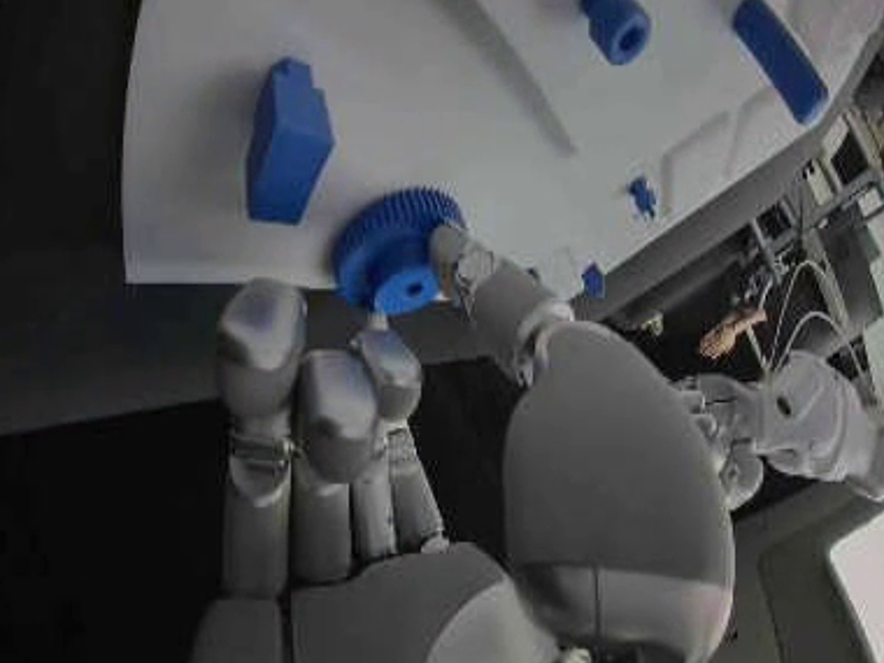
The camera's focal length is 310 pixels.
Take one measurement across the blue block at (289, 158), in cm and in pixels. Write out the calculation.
Physical size: about 3.0 cm
Opposite edges: (279, 221), (305, 63)
Apparent size = sqrt((305 - 279)^2 + (221 - 63)^2) = 160 px
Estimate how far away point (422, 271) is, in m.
0.118
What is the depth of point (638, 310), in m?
1.422
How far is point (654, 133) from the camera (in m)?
0.125
